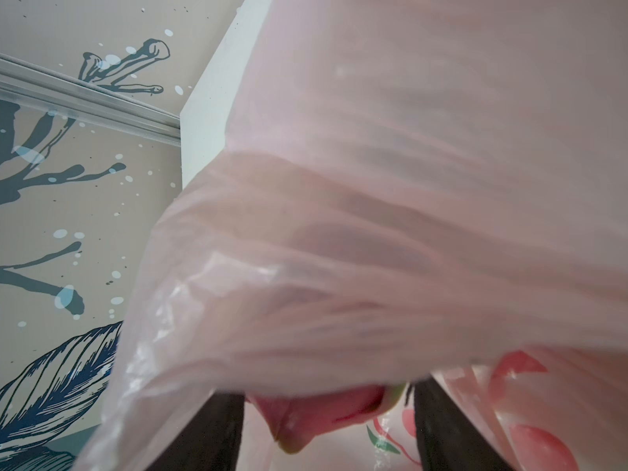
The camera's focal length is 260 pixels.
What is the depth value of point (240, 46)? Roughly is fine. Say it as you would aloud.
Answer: thirty-four centimetres
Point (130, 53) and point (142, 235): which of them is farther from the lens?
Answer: point (142, 235)
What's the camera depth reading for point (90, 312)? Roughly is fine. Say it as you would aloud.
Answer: forty-two centimetres
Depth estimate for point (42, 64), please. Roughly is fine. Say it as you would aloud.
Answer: forty-one centimetres
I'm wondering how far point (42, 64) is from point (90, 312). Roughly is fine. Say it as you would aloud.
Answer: thirty-five centimetres
